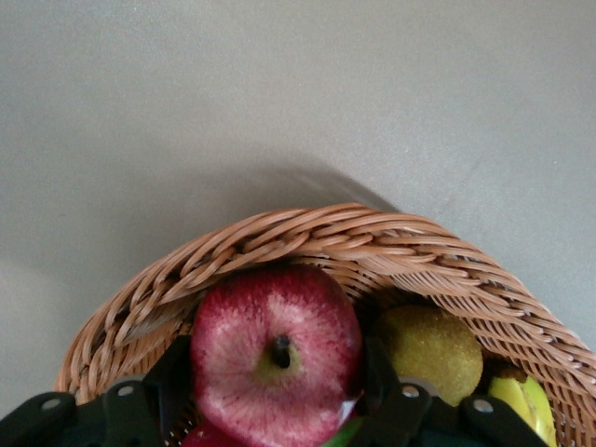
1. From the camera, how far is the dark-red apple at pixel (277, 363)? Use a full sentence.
The distance between the lens and the dark-red apple at pixel (277, 363) is 13.6 cm.
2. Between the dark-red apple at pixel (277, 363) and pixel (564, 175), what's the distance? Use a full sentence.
The straight-line distance between the dark-red apple at pixel (277, 363) and pixel (564, 175) is 19.7 cm.
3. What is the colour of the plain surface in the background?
The plain surface in the background is grey.
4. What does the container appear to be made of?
Woven wicker
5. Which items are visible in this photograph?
Apple, other fruit, basket, gripper jaws
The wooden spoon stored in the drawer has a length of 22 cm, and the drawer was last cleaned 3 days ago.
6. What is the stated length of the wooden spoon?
The stated length of the wooden spoon is 22 cm.
